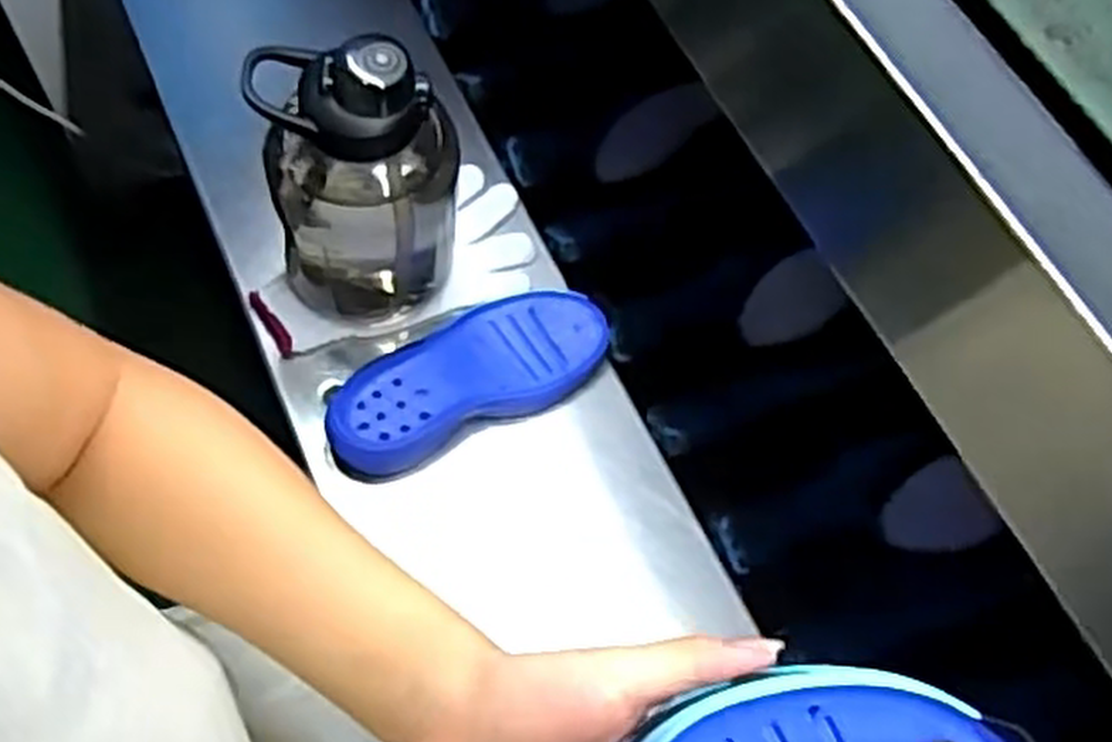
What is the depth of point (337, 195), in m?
0.65
